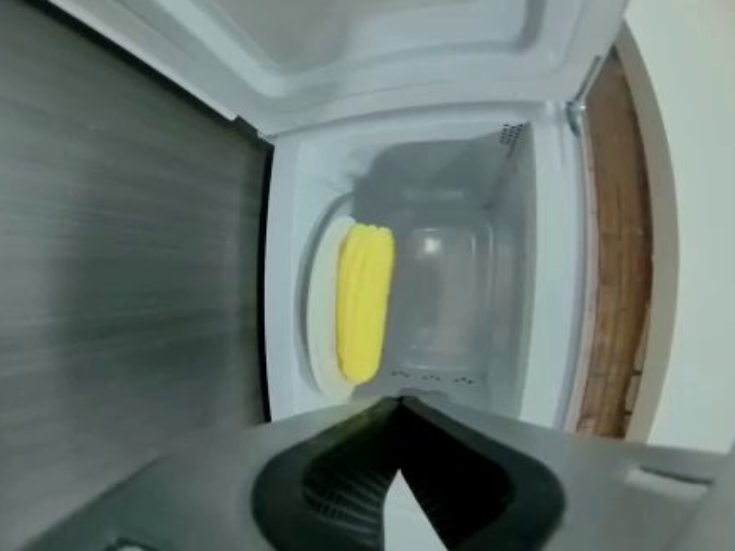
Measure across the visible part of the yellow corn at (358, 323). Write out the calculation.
True size ≈ 14.7 cm
Edge pixels: (351, 381), (370, 227)
Size in pixels = √((370 - 351)² + (381 - 227)²) = 155 px
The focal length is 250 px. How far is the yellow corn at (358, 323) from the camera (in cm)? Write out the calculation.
Depth = focal length × true size / size in pixels = 250 × 14.7 / 155 = 23.7 cm
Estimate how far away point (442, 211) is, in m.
0.425
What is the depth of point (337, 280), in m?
0.221
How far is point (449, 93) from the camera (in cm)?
13.7
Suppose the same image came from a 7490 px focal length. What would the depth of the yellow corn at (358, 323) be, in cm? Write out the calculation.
Depth = focal length × true size / size in pixels = 7490 × 14.7 / 155 = 710.3 cm
